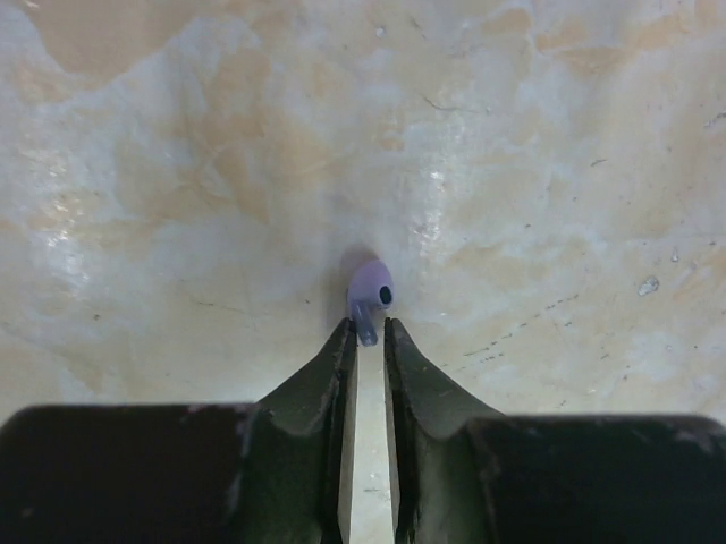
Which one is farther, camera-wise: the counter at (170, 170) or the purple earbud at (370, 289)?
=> The purple earbud.
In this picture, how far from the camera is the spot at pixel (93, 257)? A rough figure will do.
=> 0.12 metres.
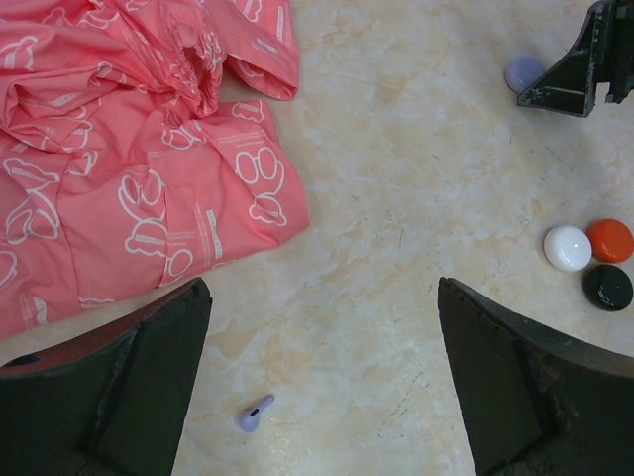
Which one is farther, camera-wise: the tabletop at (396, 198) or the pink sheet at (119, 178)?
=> The tabletop.
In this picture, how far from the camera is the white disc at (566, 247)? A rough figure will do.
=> 0.39 metres.
